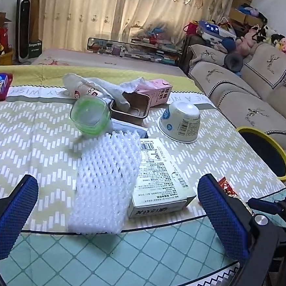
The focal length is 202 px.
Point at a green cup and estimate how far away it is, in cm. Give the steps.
Position in the image: (89, 115)
Opposite edges: (85, 95), (95, 136)
Apparent size = √((95 − 85)² + (136 − 95)²) = 42 px
Real size ≈ 6.5 cm
Distance from the camera = focal length × real size ÷ apparent size = 202 × 6.5 ÷ 42 = 31.3 cm
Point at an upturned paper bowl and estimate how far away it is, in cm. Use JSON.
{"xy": [180, 118], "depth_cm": 37.5}
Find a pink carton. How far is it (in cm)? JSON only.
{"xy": [157, 92], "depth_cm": 45.6}
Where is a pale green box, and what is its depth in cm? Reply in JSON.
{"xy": [157, 179], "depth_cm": 25.9}
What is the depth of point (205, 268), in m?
0.18
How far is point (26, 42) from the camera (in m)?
2.28
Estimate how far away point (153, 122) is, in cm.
42.4
